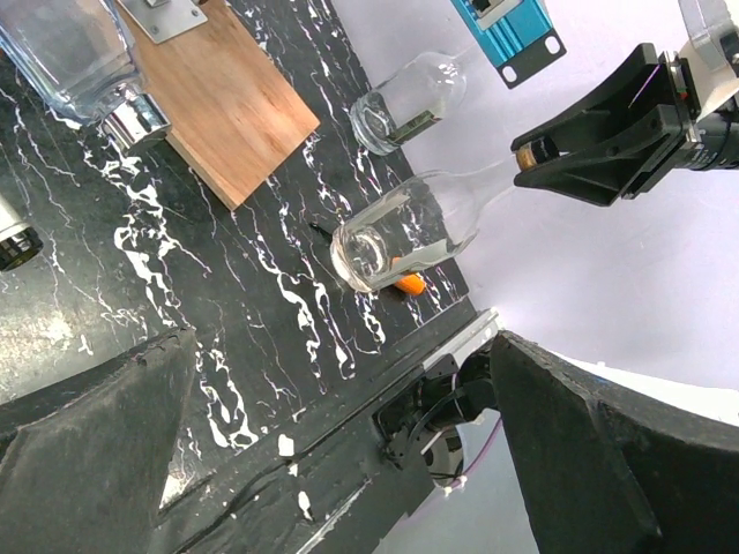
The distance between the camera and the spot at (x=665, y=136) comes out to 35 cm.
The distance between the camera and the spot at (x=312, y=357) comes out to 52 cm.
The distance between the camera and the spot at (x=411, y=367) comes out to 65 cm.
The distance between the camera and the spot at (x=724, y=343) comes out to 70 cm.
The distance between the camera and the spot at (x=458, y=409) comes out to 56 cm.
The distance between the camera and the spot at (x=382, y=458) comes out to 55 cm.
